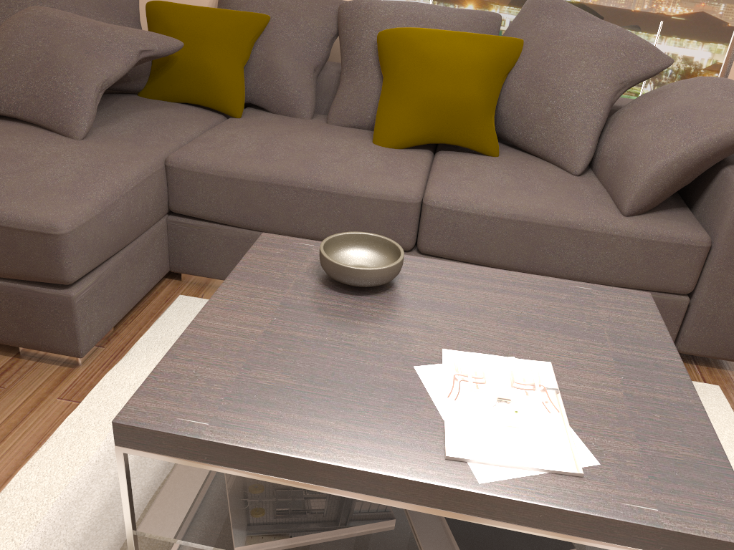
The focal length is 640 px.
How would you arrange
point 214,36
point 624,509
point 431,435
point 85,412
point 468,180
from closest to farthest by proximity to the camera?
point 624,509, point 431,435, point 85,412, point 468,180, point 214,36

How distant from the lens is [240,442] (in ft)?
3.63

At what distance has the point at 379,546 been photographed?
1285 millimetres

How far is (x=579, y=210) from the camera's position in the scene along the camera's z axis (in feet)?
7.50

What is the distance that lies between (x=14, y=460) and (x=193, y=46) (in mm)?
1976

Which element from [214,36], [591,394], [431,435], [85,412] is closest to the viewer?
[431,435]

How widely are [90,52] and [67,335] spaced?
3.74ft

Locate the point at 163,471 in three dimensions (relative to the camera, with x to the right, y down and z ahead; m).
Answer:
(-0.56, 0.54, 1.75)

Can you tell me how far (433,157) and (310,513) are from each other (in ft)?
6.12

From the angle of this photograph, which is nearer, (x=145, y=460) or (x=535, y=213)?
(x=145, y=460)

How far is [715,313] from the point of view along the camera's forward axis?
7.61 feet

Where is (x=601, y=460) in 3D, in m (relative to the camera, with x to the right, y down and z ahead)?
(0.42, 0.34, 1.15)

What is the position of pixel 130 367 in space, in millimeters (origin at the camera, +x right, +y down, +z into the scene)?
(-795, 311, 2133)

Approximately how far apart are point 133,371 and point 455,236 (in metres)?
1.22

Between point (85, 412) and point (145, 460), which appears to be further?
point (85, 412)

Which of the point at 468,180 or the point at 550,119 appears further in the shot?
the point at 550,119

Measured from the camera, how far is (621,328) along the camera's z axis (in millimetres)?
1567

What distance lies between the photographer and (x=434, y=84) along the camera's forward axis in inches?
104

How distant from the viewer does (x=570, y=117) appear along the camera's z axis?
2566mm

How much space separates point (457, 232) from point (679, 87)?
41.9 inches

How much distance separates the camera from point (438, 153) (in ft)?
9.16

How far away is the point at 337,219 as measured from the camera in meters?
2.39

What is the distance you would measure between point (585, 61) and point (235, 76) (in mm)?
1551
